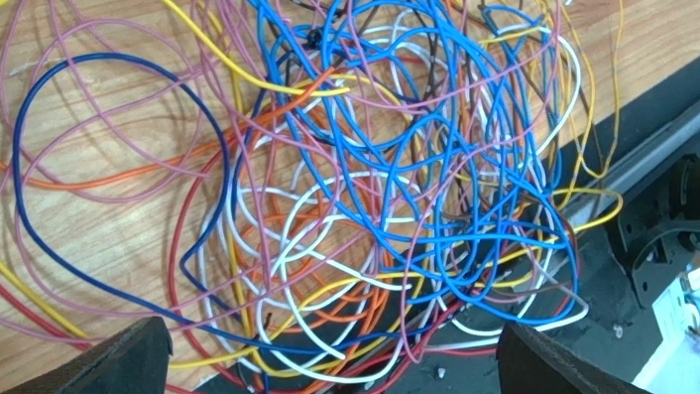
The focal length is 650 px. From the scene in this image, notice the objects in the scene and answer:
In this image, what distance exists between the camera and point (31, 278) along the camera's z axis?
192 millimetres

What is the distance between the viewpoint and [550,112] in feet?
1.221

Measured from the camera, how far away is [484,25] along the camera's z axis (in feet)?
1.043

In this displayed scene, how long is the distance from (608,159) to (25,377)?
35.1cm

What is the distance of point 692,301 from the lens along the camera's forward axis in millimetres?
464

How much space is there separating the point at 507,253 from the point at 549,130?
0.086 metres

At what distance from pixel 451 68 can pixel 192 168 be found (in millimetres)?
115

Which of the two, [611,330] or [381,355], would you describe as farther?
[611,330]

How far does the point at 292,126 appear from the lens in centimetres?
22.1

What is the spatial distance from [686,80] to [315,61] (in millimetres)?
378

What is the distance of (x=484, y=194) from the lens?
0.327m

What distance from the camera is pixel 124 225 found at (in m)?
0.212

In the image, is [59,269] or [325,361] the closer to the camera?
[59,269]

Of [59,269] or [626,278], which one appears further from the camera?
[626,278]

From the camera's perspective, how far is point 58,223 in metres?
0.199

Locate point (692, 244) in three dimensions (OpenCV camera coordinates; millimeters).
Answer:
(234, 33, 442)

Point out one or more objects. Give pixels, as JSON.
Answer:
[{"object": "cables", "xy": [362, 179]}]

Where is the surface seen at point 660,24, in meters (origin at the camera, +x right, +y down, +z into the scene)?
(0.224, -0.123, 0.481)
